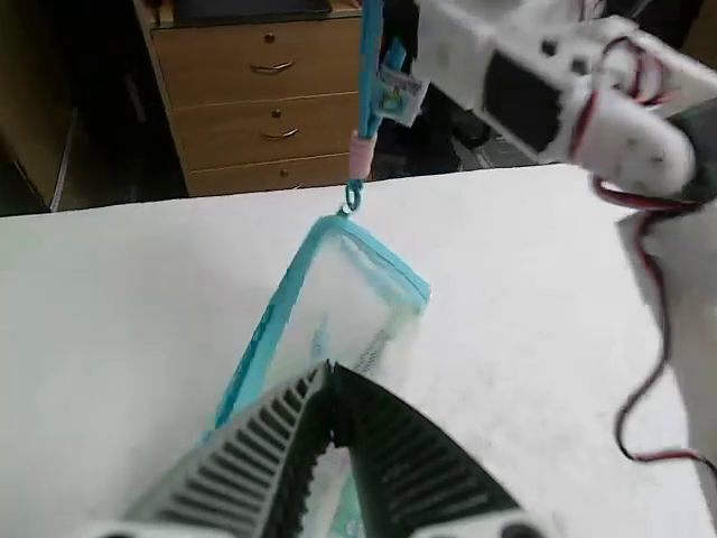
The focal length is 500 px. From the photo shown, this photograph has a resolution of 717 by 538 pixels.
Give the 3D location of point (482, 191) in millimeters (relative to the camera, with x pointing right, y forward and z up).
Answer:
(136, 553, 87)

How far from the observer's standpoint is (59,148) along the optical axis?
1.148 m

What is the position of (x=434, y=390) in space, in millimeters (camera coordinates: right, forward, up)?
(59, 392, -93)

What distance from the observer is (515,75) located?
0.564 feet

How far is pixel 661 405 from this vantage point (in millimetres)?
392

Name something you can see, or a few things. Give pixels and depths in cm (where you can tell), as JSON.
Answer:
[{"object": "blue strap", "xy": [369, 79]}, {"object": "pouch", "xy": [337, 308]}, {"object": "wooden drawer cabinet", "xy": [263, 94], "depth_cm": 108.9}]

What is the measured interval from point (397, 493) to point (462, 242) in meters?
0.424

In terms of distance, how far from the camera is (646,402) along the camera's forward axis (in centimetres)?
39.3

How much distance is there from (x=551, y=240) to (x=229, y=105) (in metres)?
0.812

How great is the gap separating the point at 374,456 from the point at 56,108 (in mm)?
1349

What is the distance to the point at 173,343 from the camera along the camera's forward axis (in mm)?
407

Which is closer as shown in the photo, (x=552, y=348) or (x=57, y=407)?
(x=57, y=407)

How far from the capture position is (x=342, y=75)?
111.4 cm

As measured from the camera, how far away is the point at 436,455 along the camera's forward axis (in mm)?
98

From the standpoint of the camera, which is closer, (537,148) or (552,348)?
(537,148)

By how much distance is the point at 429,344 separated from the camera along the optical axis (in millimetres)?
418

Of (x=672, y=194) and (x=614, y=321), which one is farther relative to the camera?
(x=614, y=321)

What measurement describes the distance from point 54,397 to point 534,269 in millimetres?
415
